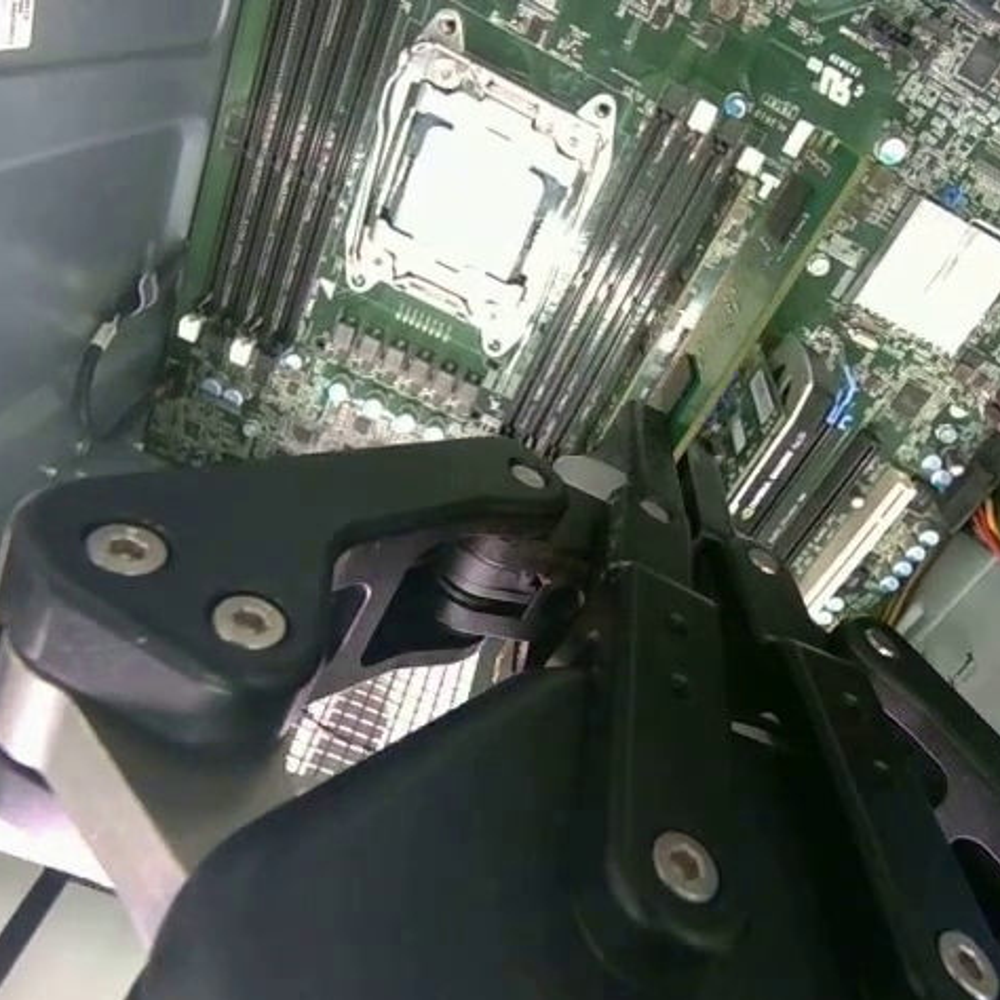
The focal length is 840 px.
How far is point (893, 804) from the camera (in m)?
0.082
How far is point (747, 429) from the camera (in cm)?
28.0
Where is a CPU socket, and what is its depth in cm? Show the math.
Location: (484, 178)
Endpoints: (418, 296), (522, 89)
Apparent span = √((522 - 418)² + (296 - 89)²) = 232 px
True span ≈ 8.2 cm
Depth = focal length · true span / apparent span = 840 · 8.2 / 232 = 29.7 cm
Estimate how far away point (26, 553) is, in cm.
6.9
